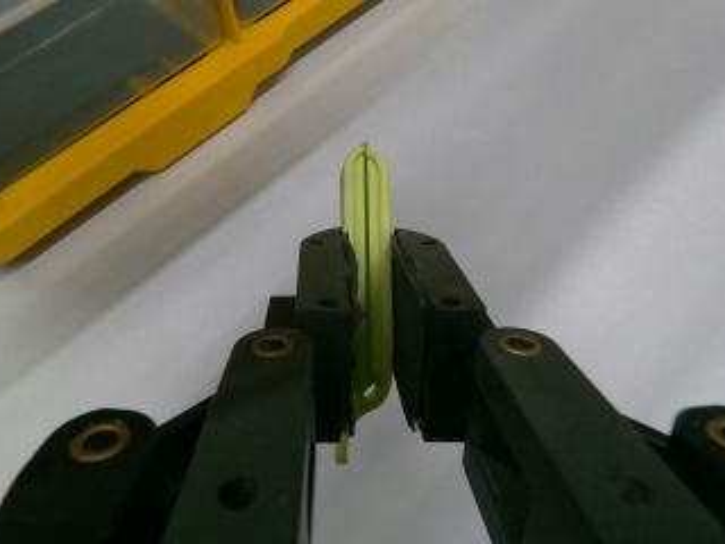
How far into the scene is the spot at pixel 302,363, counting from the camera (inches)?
2.7in
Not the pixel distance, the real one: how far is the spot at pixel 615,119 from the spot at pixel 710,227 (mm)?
57mm
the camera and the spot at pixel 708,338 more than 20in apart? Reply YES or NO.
NO
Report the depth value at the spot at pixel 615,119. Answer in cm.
20.5cm
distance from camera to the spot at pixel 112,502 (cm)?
4.9cm
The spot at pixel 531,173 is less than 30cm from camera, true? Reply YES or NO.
YES
